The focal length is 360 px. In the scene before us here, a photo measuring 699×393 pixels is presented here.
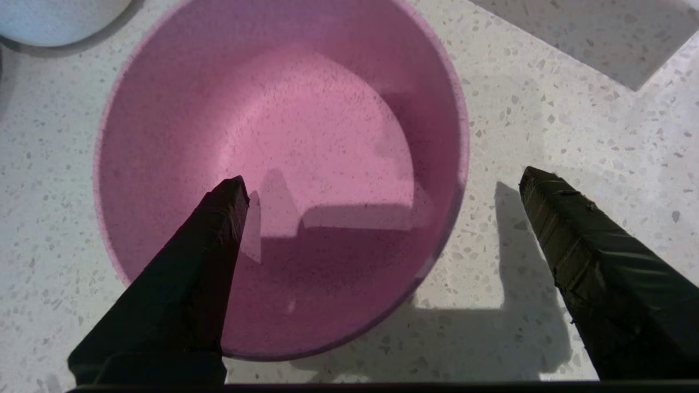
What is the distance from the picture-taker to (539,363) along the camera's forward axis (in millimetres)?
126

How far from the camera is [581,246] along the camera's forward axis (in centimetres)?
9.2

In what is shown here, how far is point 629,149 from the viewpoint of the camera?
0.143m

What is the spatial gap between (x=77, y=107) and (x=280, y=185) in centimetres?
15.5

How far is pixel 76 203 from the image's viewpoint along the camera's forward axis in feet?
0.640

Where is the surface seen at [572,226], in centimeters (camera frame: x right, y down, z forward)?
(6.2, 0.7, 9.7)

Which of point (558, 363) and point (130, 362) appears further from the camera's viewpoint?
point (558, 363)

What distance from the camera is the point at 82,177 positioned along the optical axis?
0.201m

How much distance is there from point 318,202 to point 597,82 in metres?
0.133

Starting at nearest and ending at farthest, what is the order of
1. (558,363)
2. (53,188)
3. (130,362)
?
(130,362) < (558,363) < (53,188)

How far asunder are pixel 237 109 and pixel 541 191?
12.9 cm

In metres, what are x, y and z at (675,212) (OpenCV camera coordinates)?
(0.126, 0.004, 0.134)

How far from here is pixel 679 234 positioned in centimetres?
13.2

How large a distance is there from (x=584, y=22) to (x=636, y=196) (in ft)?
0.239

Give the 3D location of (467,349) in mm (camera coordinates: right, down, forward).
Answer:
(45, 56, 132)

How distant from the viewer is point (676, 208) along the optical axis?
0.441ft

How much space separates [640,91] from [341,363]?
6.59 inches

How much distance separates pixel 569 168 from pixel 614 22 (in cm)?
5.7

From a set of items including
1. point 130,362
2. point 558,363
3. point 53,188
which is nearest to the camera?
point 130,362

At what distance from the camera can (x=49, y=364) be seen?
16.4cm

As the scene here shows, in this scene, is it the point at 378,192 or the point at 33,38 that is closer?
the point at 378,192

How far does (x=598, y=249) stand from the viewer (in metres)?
0.087

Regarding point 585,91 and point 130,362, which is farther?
point 585,91
